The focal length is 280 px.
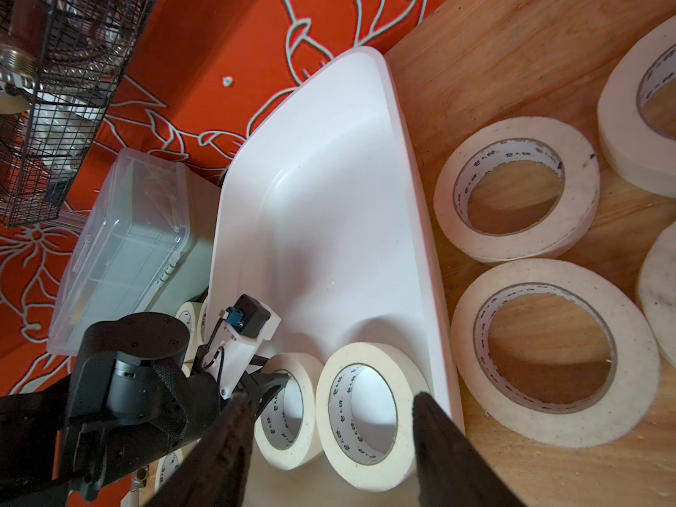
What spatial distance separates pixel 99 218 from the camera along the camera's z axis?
0.474 meters

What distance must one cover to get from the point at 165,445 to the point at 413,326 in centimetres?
25.0

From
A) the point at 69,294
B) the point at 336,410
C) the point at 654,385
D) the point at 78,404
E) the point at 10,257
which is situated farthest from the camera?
the point at 10,257

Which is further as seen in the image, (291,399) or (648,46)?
(291,399)

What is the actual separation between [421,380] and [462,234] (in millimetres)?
127

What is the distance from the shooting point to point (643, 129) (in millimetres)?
193

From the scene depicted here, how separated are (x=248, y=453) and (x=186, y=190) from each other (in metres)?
0.561

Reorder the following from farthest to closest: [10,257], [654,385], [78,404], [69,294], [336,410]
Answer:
[10,257], [69,294], [336,410], [78,404], [654,385]

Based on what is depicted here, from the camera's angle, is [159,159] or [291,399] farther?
[159,159]

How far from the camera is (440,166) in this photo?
320 mm

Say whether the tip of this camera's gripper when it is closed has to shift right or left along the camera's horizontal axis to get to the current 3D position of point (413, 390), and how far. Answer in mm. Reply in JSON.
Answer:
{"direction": "right", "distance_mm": 67}

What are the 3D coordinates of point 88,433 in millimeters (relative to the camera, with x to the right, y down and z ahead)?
(-197, 132, 221)

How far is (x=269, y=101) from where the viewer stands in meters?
0.518

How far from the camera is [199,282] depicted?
1.935 feet

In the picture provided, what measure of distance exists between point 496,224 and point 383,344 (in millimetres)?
151

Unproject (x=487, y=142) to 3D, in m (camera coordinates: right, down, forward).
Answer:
(0.133, -0.093, 0.256)

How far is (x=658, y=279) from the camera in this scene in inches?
6.92

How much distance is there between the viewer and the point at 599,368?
8.12 inches

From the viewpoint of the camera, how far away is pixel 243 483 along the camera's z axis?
0.088 m

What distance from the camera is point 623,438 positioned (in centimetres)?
19.2

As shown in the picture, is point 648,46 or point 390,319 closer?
point 648,46

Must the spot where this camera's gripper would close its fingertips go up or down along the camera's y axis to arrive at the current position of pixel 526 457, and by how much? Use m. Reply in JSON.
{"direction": "down", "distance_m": 0.094}

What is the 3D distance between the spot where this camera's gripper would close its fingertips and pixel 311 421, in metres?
0.244

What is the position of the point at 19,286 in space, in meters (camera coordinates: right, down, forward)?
(-0.792, 0.076, 0.686)

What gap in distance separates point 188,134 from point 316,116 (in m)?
0.292

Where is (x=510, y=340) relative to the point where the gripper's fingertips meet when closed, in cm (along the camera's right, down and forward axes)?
(14.6, 1.9, 14.7)

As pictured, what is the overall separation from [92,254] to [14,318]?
1.512ft
